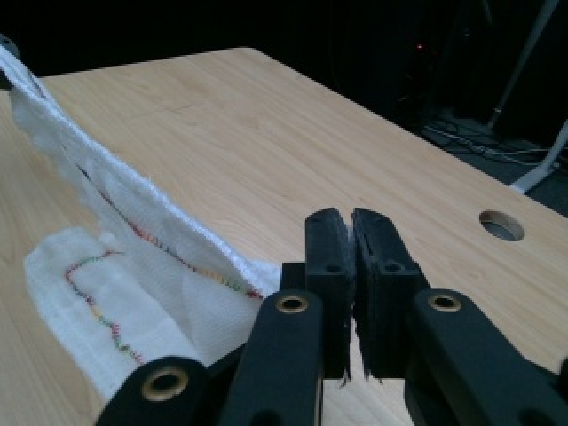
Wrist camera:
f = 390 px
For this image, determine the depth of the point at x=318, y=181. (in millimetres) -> Somewhere near 427 millimetres.
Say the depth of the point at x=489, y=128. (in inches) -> Looks like 82.7 inches.
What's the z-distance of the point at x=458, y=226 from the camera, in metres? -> It's 0.394 metres away.
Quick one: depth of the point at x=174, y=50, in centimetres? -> Approximately 103.1 centimetres.
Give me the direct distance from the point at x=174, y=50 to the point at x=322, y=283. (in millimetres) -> Estimated: 1091 millimetres.
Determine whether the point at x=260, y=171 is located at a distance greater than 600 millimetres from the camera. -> no
